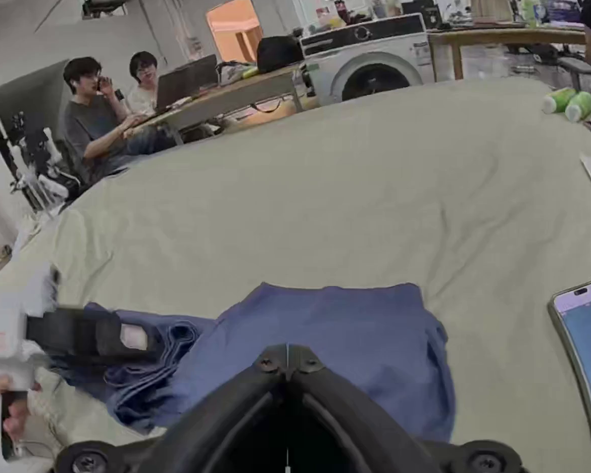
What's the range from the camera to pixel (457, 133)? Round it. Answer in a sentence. The estimated depth of pixel (457, 133) from the camera is 0.49 m.
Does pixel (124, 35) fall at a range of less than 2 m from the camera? No.
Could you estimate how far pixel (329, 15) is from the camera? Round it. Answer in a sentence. As far as I can tell, pixel (329, 15) is 1.20 m from the camera.
